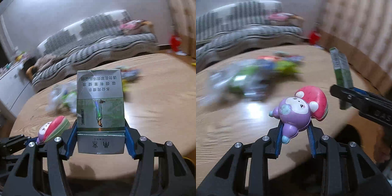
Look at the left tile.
Could you check which is nearer to the camera, the silver-green cigarette pack located at (100,104) or pixel (177,109)? Reply in plain English.
It's the silver-green cigarette pack located at (100,104).
Which sits in front relative to the camera, pixel (168,127) or pixel (133,133)? Reply in plain English.
That's pixel (133,133).
Is pixel (89,26) located more distant from the camera compared to pixel (98,138)?
yes
What's the z-distance of pixel (80,35) from the camera? Reply in plain English.
About 113.8 cm.
Let me check the distance from pixel (89,26) to the silver-green cigarette pack located at (100,104). Reply in plain English.
Around 145.3 cm.
What's the camera depth reading for pixel (36,72)? Reply in plain English.
About 107.3 cm.
